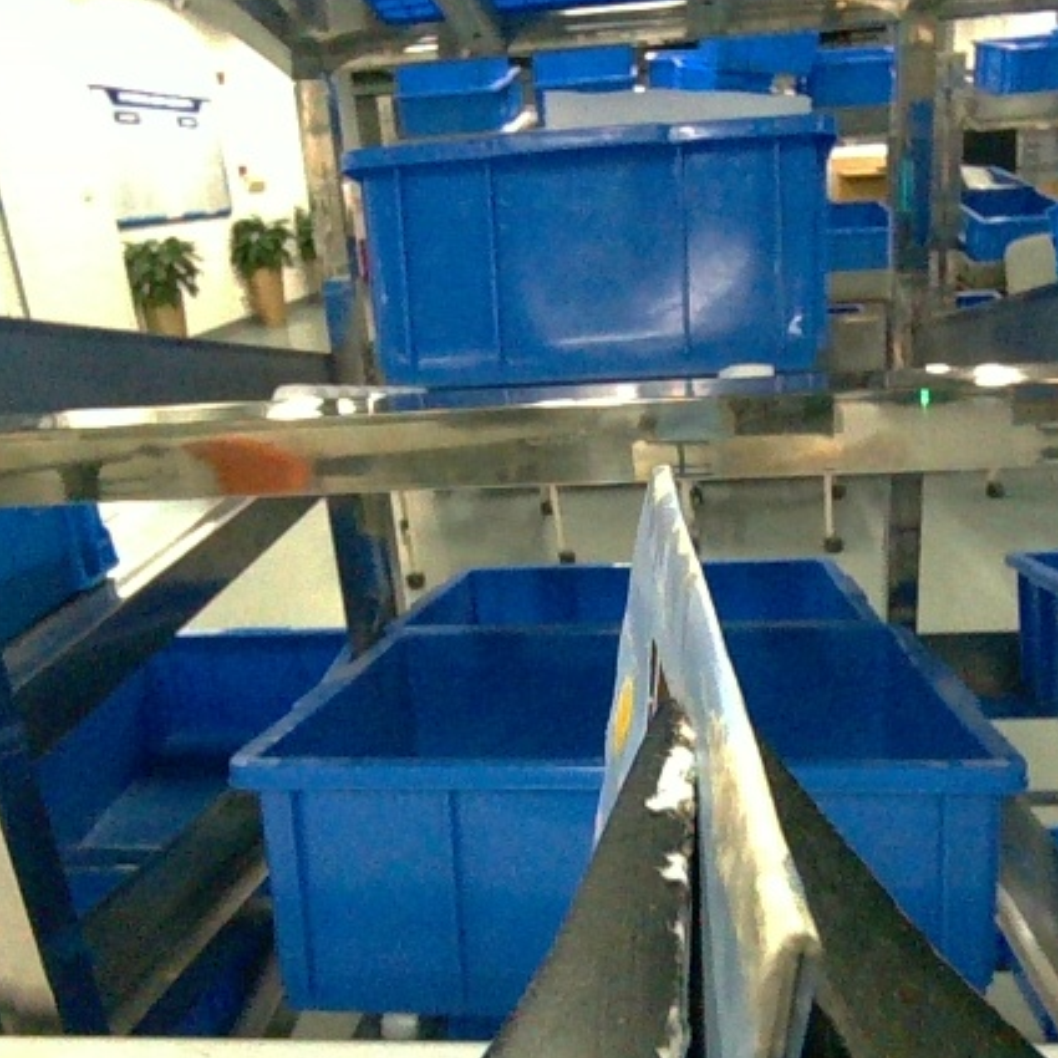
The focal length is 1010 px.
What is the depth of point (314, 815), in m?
0.615
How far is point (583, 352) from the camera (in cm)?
73.1
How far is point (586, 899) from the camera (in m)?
0.071
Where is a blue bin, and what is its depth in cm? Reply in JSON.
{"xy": [596, 252], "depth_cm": 71.5}
